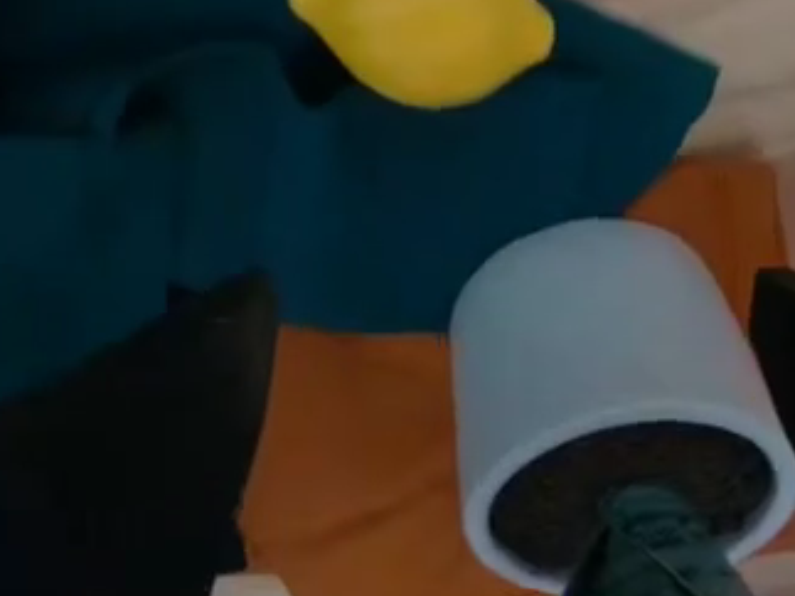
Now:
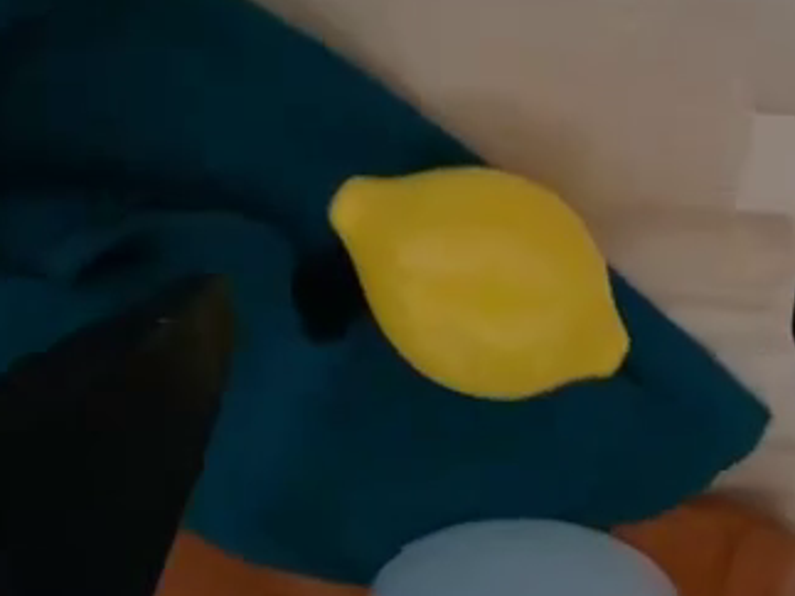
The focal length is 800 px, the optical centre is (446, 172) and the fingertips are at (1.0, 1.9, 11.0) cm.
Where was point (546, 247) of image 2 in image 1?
out of view
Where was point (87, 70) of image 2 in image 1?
out of view
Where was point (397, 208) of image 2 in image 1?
out of view
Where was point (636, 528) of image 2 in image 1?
[642, 204]
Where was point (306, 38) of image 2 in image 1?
out of view
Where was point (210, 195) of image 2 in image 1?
[196, 29]
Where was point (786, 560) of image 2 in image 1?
[771, 193]
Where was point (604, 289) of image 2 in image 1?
out of view
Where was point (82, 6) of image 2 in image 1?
out of view
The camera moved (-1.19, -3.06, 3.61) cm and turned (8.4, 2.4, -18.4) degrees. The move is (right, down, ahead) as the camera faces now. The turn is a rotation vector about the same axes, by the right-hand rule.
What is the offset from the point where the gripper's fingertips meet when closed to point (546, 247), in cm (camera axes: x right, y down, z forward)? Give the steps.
Same point in image 1: out of view, so can't triangulate
Depth by eye ~ 14.3 cm
Right of the camera = (x - centre x) * depth / focal length = (546 - 446) * 14.3 / 800 = 1.8 cm
Down from the camera = (y - centre y) * depth / focal length = (247 - 172) * 14.3 / 800 = 1.3 cm
From the fingertips = (right, down, depth) - fingertips = (1.8, 1.3, 14.3) - (1.0, 1.9, 11.0) = (0.8, -0.6, 3.3) cm
Is that point where the fingertips would close? no
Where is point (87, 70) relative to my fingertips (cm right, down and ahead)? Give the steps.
Same point in image 1: out of view, so can't triangulate
Depth by eye ~ 15.3 cm
Right of the camera = (x - centre x) * depth / focal length = (87 - 446) * 15.3 / 800 = -6.9 cm
Down from the camera = (y - centre y) * depth / focal length = (70 - 172) * 15.3 / 800 = -2.0 cm
From the fingertips = (right, down, depth) - fingertips = (-6.9, -2.0, 15.3) - (1.0, 1.9, 11.0) = (-7.9, -3.9, 4.3) cm
Is that point where the fingertips would close? no
